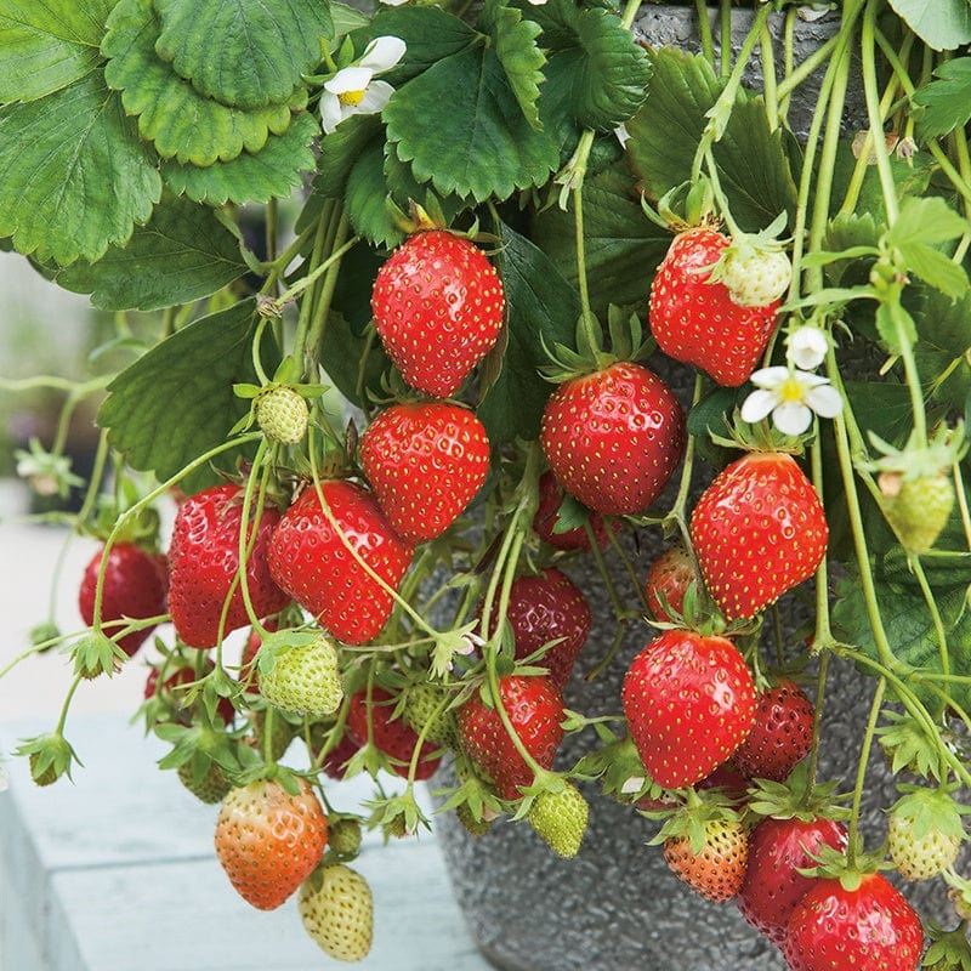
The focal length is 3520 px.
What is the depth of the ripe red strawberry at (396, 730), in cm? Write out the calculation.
Opposite edges: (352, 695), (427, 779)
Physical span ≈ 2.8 cm
Span in the image = √((427 − 352)² + (779 − 695)²) = 113 px
Depth = focal length × physical span ÷ span in the image = 3520 × 2.8 ÷ 113 = 87.2 cm
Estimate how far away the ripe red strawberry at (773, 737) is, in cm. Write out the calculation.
Opposite edges: (790, 681), (748, 779)
Physical span ≈ 2.5 cm
Span in the image = √((790 − 748)² + (779 − 681)²) = 107 px
Depth = focal length × physical span ÷ span in the image = 3520 × 2.5 ÷ 107 = 82.2 cm
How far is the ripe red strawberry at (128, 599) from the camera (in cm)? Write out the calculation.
Opposite edges: (143, 549), (87, 626)
Physical span ≈ 2.5 cm
Span in the image = √((143 − 87)² + (626 − 549)²) = 95 px
Depth = focal length × physical span ÷ span in the image = 3520 × 2.5 ÷ 95 = 92.6 cm
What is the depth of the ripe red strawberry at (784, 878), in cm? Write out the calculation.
Opposite edges: (841, 824), (769, 940)
Physical span ≈ 3.1 cm
Span in the image = √((841 − 769)² + (940 − 824)²) = 137 px
Depth = focal length × physical span ÷ span in the image = 3520 × 3.1 ÷ 137 = 79.6 cm
